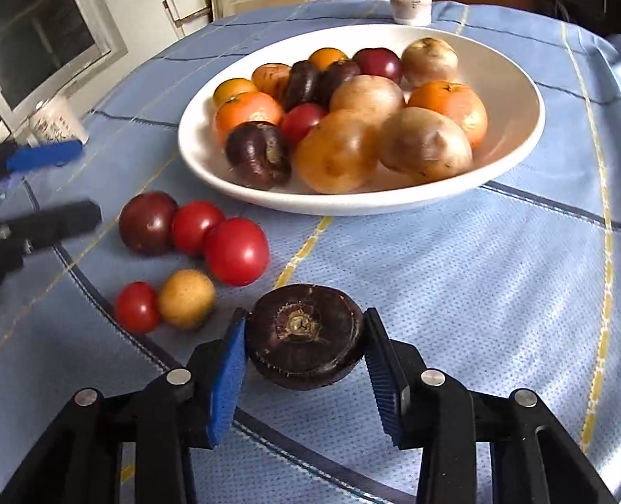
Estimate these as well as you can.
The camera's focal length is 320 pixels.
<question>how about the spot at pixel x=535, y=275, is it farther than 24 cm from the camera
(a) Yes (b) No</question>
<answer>b</answer>
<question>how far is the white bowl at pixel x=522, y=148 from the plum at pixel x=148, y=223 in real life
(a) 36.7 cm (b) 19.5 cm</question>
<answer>b</answer>
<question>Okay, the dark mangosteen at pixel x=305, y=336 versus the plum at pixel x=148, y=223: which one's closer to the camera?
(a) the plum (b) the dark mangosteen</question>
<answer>b</answer>
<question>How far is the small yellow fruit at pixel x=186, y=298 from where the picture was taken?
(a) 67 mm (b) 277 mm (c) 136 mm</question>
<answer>c</answer>
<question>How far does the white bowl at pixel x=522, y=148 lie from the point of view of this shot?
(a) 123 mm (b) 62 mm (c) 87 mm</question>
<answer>a</answer>
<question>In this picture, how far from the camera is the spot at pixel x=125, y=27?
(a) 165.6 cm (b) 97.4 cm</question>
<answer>b</answer>
